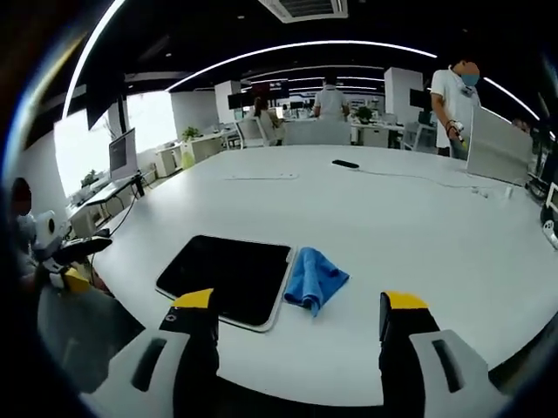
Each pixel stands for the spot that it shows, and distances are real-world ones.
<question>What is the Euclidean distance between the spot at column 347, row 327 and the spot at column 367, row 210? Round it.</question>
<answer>About 29 cm</answer>
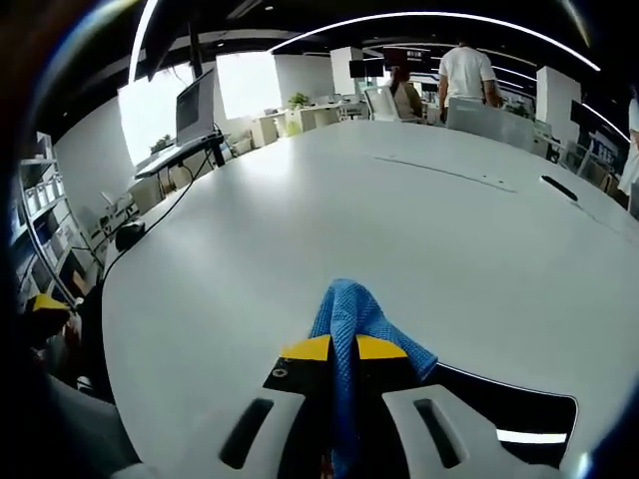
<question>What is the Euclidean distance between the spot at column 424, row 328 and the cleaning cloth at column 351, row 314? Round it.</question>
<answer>About 6 cm</answer>
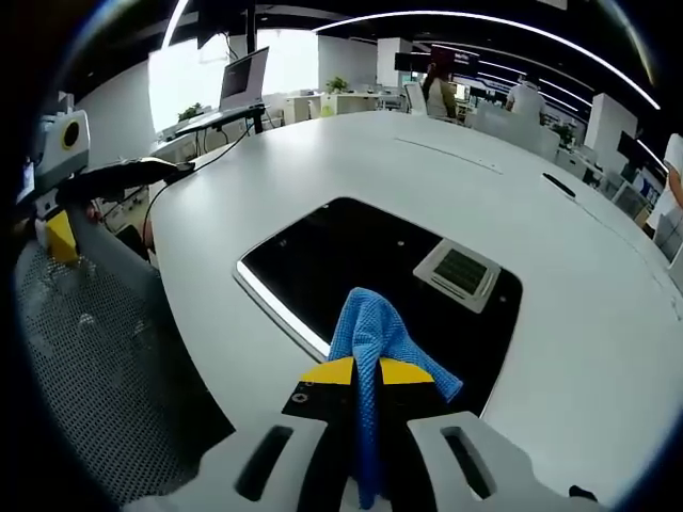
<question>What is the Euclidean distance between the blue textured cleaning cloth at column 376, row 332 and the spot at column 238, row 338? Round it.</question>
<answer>About 10 cm</answer>
